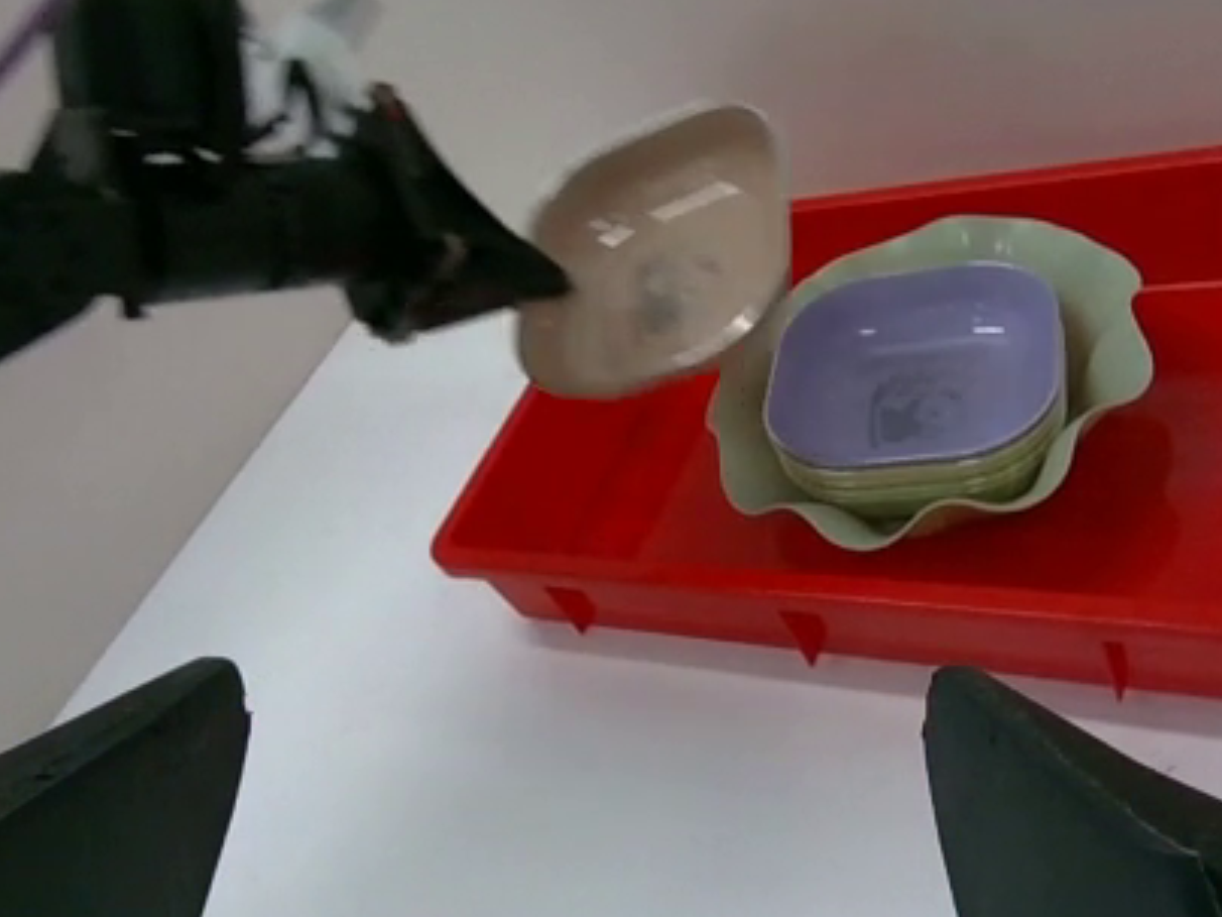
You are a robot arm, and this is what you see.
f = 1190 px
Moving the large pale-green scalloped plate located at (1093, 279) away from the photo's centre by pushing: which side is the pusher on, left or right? left
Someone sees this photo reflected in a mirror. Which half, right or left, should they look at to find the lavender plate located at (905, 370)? left
